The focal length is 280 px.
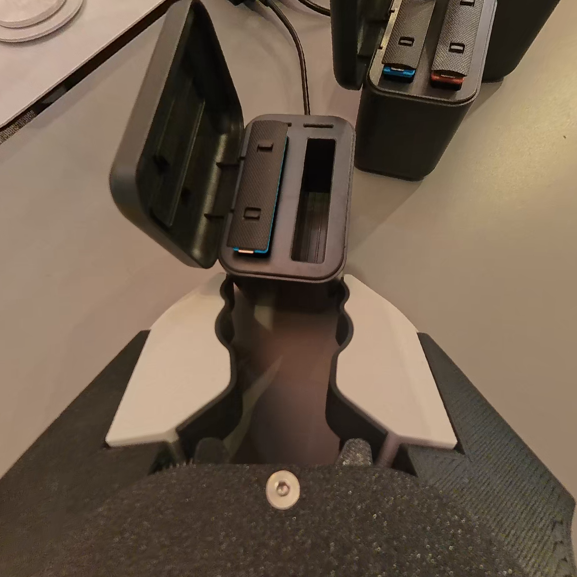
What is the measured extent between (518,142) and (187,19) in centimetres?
18.5

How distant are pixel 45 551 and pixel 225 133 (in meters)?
0.131

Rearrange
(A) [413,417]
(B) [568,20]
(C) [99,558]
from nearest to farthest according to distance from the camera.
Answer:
1. (C) [99,558]
2. (A) [413,417]
3. (B) [568,20]

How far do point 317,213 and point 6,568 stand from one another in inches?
4.99

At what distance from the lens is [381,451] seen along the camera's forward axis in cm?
6.3

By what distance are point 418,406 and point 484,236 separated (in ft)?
0.409

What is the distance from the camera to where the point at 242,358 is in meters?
0.140

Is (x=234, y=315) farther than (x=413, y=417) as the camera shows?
Yes

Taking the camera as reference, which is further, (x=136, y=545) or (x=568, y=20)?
(x=568, y=20)

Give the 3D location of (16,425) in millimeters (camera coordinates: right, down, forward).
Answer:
(-135, 68, 136)

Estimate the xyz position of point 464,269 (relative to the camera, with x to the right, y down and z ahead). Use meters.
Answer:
(0.091, -0.009, 0.146)

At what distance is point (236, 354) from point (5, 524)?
0.097 meters

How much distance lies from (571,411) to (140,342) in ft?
0.583

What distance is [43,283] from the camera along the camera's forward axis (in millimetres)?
161

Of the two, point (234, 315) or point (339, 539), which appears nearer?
point (339, 539)

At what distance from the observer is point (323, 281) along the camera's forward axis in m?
0.099

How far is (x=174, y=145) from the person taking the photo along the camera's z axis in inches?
3.43

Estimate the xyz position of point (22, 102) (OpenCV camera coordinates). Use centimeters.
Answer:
(-19.1, -13.3, 20.4)

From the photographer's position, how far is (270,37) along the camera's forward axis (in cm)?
21.2

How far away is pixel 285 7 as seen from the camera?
8.72 inches

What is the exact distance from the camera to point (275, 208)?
106 mm

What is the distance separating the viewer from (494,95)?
0.592 feet

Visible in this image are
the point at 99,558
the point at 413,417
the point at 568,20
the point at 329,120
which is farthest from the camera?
the point at 568,20
